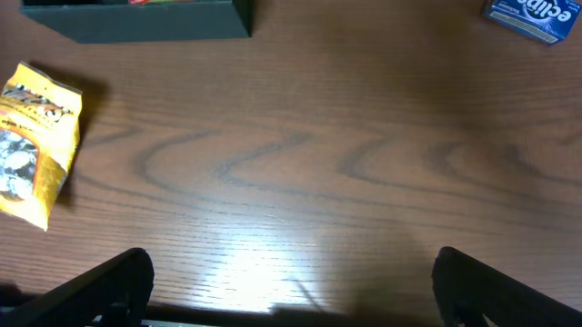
Question: If the blue packet at (540, 18) were moved to the opposite side of the gripper, would it then be to the right of the gripper from the camera's view?
Answer: no

Question: If you're looking at the yellow packet at (39, 101) in the image and want to look at the blue packet at (540, 18) next, which way do you shift your gaze, right or left?
Answer: right

Question: When handing tools across in bottom-to-top image order, which of the blue packet at (540, 18) or the yellow packet at (39, 101) passes over last?
Answer: the blue packet

